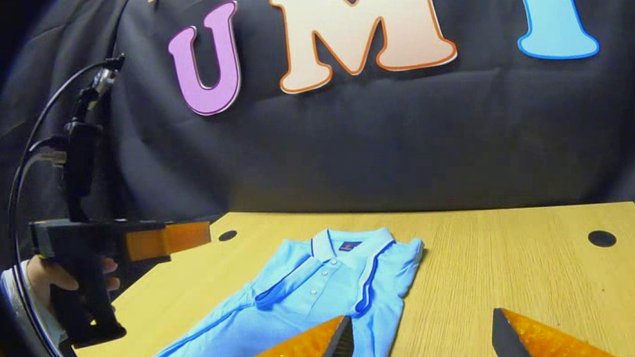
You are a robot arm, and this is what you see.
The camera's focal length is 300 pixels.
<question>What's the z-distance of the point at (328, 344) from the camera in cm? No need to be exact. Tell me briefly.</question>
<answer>11 cm.</answer>
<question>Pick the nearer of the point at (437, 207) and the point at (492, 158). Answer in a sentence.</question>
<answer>The point at (492, 158) is closer.</answer>
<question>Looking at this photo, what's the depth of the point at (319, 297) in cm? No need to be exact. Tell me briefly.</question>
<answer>Roughly 42 cm from the viewpoint.</answer>
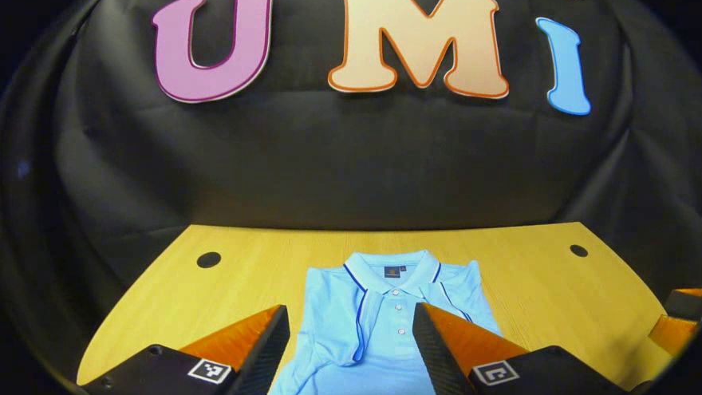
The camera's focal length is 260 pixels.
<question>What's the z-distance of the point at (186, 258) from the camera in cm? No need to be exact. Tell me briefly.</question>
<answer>44 cm.</answer>
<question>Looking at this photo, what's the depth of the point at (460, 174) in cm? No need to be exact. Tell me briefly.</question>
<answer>Roughly 46 cm from the viewpoint.</answer>
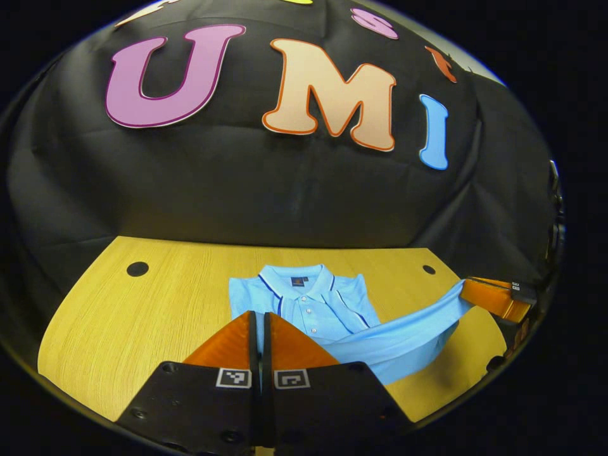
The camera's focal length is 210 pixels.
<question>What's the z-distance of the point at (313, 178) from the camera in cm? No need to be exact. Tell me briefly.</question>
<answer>43 cm.</answer>
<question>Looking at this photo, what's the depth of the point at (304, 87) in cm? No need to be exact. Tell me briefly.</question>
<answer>Roughly 31 cm from the viewpoint.</answer>
